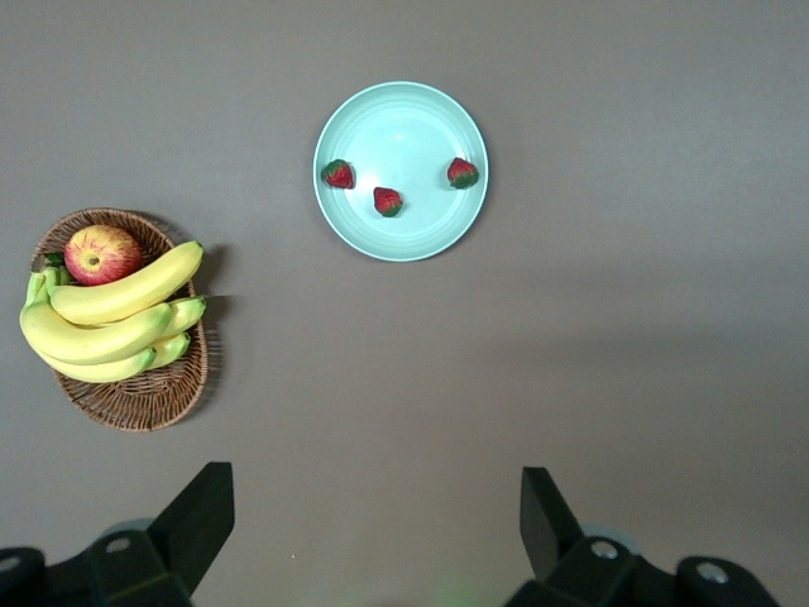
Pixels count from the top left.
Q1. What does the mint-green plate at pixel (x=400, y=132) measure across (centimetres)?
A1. 19.8 centimetres

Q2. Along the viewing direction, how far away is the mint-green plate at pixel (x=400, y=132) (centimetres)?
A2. 56.5 centimetres

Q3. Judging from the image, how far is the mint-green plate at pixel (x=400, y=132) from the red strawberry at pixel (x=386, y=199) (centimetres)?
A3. 8.2 centimetres

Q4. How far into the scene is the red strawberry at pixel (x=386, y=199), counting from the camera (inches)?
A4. 21.8 inches

